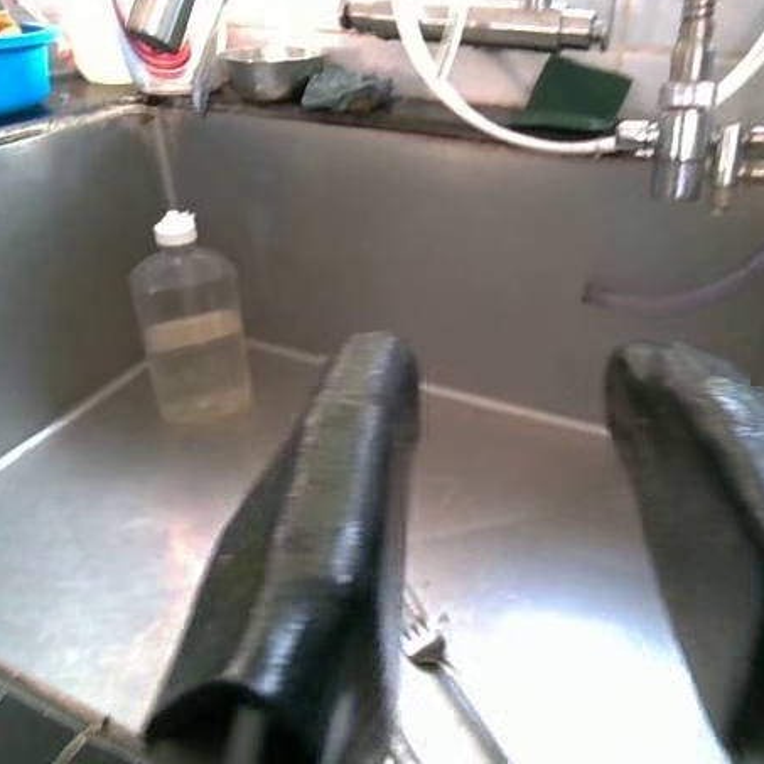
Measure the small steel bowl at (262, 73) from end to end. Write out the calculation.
Physical size: about 7.1 cm
Edges: (228, 73), (316, 73)
Size in pixels = 316 - 228 = 88 px
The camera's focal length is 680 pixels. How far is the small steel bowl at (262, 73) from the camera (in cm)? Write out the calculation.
Depth = focal length * physical size / size in pixels = 680 * 7.1 / 88 = 54.9 cm
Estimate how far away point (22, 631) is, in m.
0.39
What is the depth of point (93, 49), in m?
0.57
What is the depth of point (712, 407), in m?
0.07
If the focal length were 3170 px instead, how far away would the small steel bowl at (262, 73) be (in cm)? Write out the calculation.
Depth = focal length * physical size / size in pixels = 3170 * 7.1 / 88 = 255.8 cm
